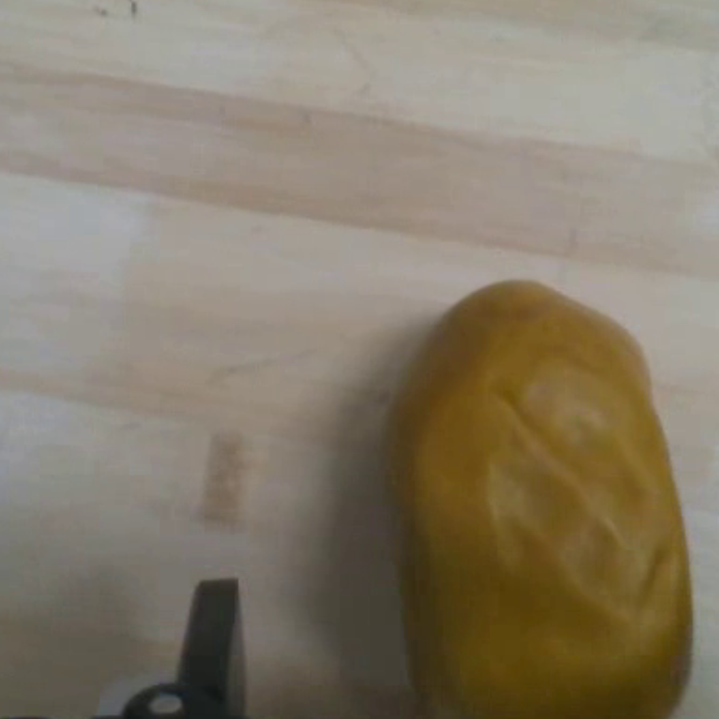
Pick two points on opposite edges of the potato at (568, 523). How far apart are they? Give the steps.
True size ≈ 4.5 cm
Endpoints: (406, 539), (681, 513)
Size in the image = sqrt((681 - 406)^2 + (539 - 513)^2) = 276 px
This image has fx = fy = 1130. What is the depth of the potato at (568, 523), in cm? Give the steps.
Distance = focal length * true size / size in the image = 1130 * 4.5 / 276 = 18.4 cm
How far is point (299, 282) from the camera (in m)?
0.244
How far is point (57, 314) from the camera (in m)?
0.248
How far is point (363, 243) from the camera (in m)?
0.243
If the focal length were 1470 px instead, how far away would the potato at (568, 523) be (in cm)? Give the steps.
Distance = focal length * true size / size in the image = 1470 * 4.5 / 276 = 24.0 cm
